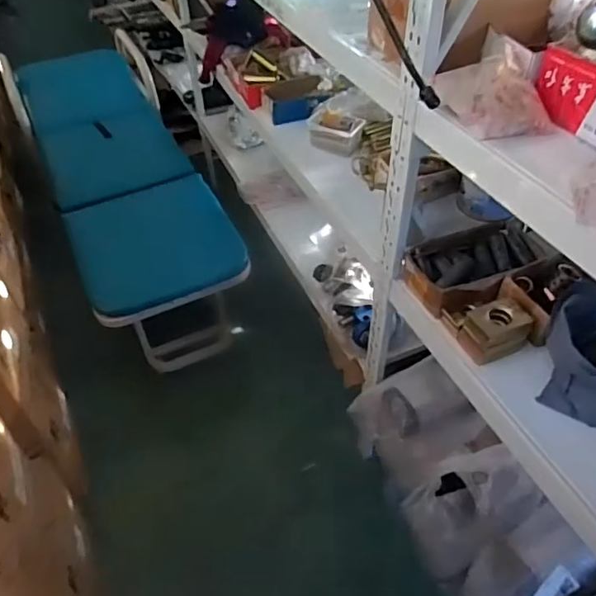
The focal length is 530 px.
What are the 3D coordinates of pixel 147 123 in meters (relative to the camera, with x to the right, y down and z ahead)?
(-0.562, -0.652, 1.949)

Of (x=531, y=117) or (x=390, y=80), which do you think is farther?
(x=390, y=80)

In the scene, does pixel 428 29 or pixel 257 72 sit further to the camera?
pixel 257 72

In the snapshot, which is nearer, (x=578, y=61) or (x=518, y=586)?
(x=578, y=61)

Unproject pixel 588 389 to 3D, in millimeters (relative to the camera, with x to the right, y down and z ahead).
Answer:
(411, 129, 761)

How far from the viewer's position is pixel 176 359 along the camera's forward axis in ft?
5.538

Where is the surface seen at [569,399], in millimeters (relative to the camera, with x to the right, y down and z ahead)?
(398, 149, 786)

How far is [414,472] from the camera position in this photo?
1.142 metres

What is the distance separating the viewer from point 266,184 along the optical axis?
1.674m

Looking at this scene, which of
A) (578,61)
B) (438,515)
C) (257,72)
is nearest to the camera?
(578,61)

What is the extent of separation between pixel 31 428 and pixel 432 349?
89.3cm

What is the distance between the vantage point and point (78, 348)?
1.894 metres

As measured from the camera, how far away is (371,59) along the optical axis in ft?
2.681

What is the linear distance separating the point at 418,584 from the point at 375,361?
21.18 inches

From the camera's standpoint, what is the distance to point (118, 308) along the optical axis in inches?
56.01

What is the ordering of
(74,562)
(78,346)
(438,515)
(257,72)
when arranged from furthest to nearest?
(78,346) > (257,72) > (74,562) > (438,515)

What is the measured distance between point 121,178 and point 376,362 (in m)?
1.102

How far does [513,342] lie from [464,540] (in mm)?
378

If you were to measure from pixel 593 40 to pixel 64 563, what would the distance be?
1236 mm

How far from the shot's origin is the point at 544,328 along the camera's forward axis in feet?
2.778

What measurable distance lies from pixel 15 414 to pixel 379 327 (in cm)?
78.0

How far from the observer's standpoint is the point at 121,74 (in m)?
2.128

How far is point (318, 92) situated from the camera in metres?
1.318
